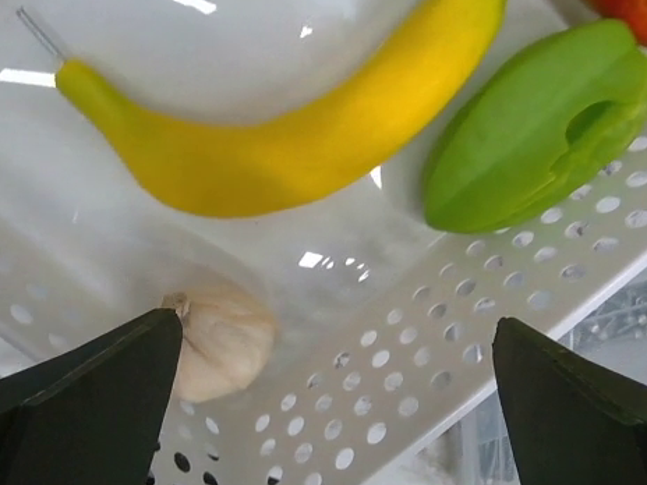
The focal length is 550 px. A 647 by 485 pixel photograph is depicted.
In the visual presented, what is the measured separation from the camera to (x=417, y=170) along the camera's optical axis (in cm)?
23.0

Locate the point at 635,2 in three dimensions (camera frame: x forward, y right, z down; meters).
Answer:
(0.183, 0.107, -0.083)

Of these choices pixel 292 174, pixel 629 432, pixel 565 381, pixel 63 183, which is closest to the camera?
pixel 629 432

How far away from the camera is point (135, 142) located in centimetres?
18.6

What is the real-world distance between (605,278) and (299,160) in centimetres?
10.9

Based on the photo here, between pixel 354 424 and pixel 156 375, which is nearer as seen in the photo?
pixel 156 375

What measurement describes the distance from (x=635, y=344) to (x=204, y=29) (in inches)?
10.56

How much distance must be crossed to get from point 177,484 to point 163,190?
10.1cm

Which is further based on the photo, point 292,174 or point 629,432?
point 292,174

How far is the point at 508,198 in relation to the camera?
200 mm

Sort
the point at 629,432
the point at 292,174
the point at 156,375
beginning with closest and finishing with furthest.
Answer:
the point at 629,432 → the point at 156,375 → the point at 292,174

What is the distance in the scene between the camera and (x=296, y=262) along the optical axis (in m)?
0.233

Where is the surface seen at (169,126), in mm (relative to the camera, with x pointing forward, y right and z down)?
(187, -51, -39)

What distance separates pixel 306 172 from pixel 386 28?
68 millimetres

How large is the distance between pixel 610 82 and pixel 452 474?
0.726ft

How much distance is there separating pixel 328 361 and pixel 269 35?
0.132 metres

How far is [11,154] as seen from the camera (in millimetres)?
199

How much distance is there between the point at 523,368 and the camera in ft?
0.383

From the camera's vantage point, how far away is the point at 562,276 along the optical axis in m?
0.187

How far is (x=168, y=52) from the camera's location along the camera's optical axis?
0.197 meters

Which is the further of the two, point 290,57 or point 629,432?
point 290,57

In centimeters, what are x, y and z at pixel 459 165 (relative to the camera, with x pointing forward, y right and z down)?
(20.0, 5.0, -2.9)

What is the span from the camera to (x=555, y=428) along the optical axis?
0.097m
